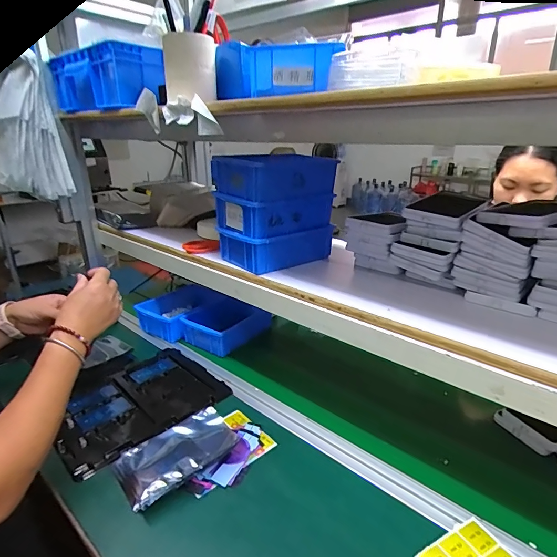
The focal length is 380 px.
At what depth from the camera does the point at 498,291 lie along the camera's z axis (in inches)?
20.26

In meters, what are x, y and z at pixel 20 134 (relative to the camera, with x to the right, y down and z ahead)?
(-0.502, -0.279, 0.738)

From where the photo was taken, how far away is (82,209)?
2.956 ft

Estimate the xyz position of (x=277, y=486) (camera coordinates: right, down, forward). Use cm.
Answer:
(-0.2, 27.9, 50.8)

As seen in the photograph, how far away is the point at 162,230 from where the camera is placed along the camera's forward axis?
38.11 inches

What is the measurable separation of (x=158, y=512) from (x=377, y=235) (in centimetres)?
50.0

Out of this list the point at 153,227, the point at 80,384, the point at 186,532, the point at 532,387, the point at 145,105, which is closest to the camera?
the point at 532,387

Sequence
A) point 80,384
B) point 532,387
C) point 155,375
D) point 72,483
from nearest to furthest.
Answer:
point 532,387
point 72,483
point 80,384
point 155,375

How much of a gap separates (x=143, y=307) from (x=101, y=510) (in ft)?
1.611

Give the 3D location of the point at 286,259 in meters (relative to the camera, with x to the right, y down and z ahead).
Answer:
(0.013, -0.033, 0.665)

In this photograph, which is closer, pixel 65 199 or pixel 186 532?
pixel 186 532

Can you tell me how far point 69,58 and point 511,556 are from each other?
101.4 cm

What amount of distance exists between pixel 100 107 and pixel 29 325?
0.406 meters

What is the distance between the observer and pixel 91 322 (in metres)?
0.553

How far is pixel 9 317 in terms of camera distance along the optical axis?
0.626 m

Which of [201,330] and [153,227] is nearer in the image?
[201,330]

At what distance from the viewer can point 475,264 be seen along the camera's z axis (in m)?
0.532

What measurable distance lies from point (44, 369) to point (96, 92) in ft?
1.620

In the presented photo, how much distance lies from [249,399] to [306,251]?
284mm

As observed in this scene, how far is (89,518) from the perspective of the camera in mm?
479

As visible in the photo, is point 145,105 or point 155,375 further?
point 155,375

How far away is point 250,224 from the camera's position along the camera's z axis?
60.0cm

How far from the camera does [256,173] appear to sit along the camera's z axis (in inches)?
22.75
